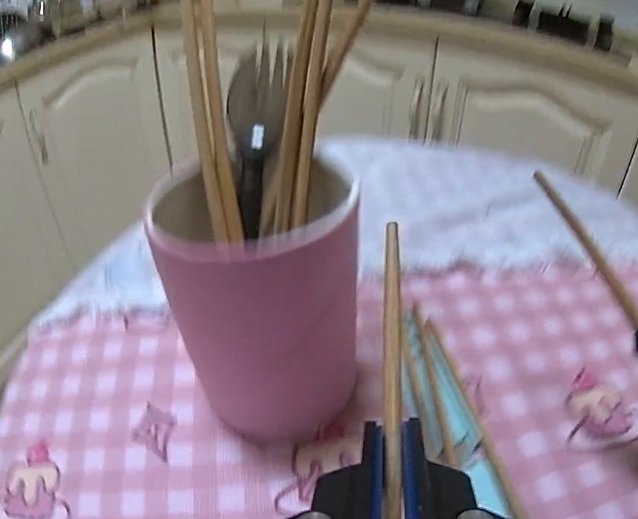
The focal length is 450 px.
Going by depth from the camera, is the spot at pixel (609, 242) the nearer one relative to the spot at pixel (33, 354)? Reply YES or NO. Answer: NO
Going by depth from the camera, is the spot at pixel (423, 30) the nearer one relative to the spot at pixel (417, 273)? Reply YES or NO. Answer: NO
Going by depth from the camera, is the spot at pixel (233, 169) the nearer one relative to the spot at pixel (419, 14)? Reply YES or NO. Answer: YES
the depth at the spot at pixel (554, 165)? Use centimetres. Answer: 76.3
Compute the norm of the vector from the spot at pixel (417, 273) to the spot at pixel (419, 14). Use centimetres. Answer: 69.5
